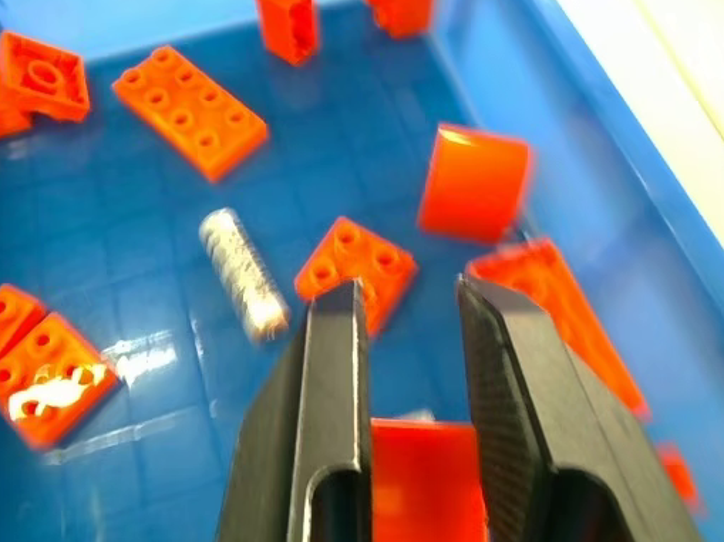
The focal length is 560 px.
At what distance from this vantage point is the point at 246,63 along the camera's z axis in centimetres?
23.2

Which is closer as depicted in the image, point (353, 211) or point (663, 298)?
point (663, 298)

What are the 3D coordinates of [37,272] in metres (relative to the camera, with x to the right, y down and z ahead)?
(-0.117, 0.001, 0.194)

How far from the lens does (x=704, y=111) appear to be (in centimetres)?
21.5

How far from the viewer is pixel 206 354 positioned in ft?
0.606

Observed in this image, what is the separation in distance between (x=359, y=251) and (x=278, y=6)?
0.104m

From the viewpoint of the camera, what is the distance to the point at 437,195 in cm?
19.2

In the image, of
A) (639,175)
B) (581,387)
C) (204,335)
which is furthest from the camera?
(204,335)

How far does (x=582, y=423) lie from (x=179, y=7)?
0.226 m

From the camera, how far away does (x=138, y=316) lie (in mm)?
189

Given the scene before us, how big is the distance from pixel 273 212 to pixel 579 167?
0.339 ft

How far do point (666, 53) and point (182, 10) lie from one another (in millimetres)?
197

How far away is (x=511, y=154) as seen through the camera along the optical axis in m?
0.176

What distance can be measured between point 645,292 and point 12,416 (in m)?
0.185

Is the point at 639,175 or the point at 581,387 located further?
the point at 639,175

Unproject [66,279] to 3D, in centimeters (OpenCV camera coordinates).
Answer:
(-10.5, 0.3, 19.3)

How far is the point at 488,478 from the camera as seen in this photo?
3.14 inches

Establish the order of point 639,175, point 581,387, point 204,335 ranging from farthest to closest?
point 204,335 → point 639,175 → point 581,387

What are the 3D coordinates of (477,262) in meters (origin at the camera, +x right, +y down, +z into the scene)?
(0.038, -0.003, 0.187)

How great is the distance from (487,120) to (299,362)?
0.163 m

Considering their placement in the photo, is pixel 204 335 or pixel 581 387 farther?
pixel 204 335

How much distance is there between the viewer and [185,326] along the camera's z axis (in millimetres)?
188

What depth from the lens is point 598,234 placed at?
0.539 ft
